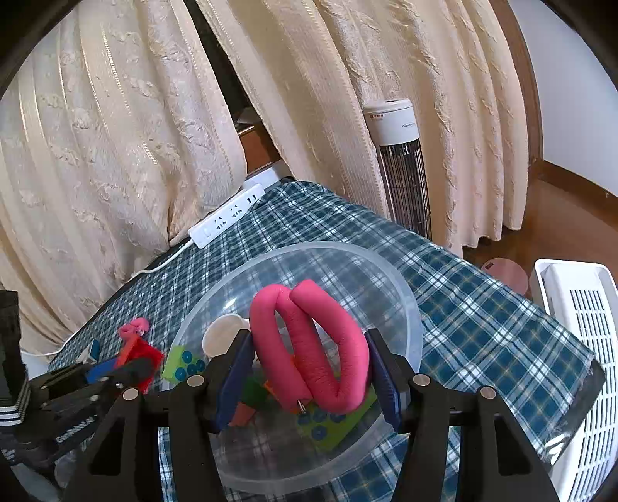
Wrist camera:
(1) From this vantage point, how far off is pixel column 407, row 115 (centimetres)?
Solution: Approximately 41.2 centimetres.
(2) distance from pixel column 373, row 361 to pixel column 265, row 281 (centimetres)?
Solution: 19.5 centimetres
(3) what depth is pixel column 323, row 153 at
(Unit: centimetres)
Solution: Pixel column 323, row 153 sits about 51.1 centimetres away.
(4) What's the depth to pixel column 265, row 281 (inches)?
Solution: Looks like 10.7 inches.
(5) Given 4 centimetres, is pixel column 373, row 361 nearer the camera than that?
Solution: no
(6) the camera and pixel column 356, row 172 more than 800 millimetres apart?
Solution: no
